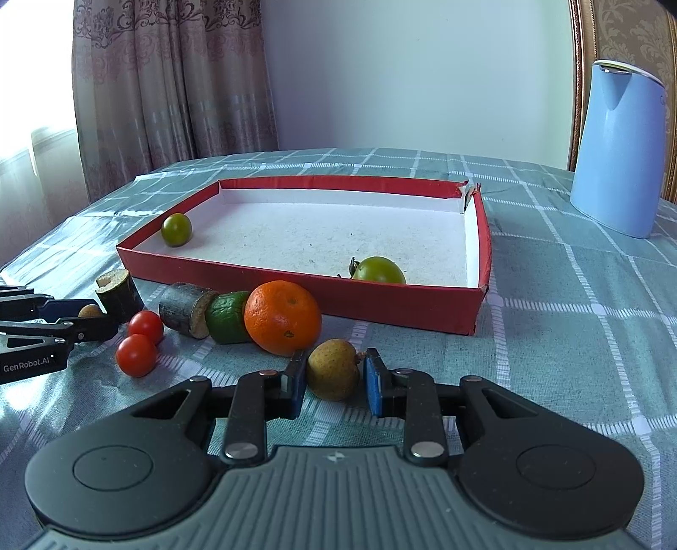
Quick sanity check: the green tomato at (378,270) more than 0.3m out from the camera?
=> Nope
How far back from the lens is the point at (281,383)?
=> 0.10m
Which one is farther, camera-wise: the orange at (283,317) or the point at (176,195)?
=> The point at (176,195)
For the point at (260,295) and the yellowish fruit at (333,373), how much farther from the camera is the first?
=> 0.05m
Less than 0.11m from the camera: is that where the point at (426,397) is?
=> Yep
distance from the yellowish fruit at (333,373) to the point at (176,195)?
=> 0.49m
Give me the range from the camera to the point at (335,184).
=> 0.35m
